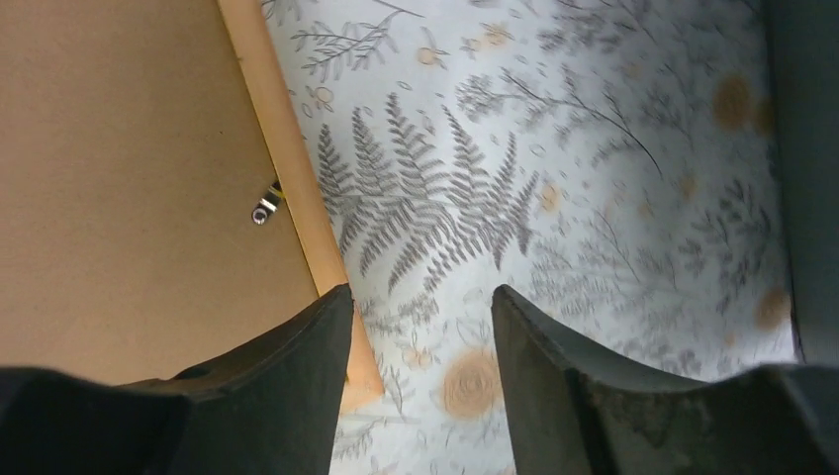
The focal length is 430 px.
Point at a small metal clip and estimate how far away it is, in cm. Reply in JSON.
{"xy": [272, 198], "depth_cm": 19.2}
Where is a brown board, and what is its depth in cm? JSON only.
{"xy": [146, 279], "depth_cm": 18.2}
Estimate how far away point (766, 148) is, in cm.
31.9
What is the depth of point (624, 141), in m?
0.27
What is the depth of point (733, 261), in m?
0.33
